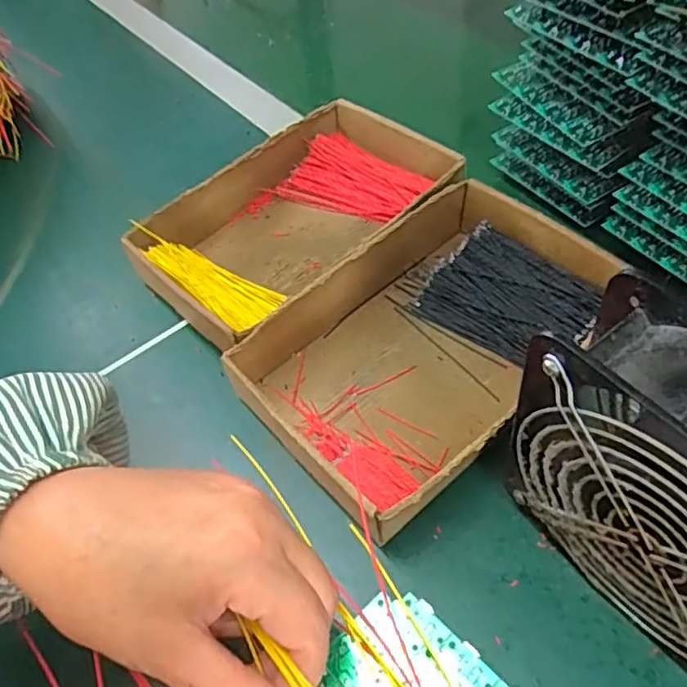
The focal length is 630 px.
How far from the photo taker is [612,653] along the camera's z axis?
0.30 meters

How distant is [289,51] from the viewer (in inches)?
29.95

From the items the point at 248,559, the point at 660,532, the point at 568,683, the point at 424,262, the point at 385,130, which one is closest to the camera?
the point at 248,559

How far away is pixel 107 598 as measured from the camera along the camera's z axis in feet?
0.64

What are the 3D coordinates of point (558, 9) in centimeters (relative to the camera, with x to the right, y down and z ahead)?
(14.1, -22.0, 41.4)

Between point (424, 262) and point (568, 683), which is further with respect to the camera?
point (424, 262)

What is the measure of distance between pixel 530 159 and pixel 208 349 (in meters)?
0.29

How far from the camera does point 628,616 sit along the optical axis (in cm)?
31.1

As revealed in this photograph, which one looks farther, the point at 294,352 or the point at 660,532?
the point at 294,352

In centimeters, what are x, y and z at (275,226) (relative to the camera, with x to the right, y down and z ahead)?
(-5.6, -9.7, 51.7)

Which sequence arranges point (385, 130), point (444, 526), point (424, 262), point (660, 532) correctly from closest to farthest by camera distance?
point (660, 532) < point (444, 526) < point (424, 262) < point (385, 130)

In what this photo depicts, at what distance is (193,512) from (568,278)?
1.031ft

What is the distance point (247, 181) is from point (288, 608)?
0.40 metres

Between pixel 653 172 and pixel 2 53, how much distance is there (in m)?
0.62

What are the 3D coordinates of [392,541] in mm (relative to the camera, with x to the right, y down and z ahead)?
(27, 110, 349)

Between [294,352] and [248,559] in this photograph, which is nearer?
[248,559]

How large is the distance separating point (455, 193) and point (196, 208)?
205 mm

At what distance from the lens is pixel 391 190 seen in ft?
1.68

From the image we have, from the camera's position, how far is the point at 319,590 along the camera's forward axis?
224 mm

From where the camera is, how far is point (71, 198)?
630 mm

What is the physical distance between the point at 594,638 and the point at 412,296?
24.2cm

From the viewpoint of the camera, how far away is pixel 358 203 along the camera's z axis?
520mm

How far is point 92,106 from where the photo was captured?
26.84 inches
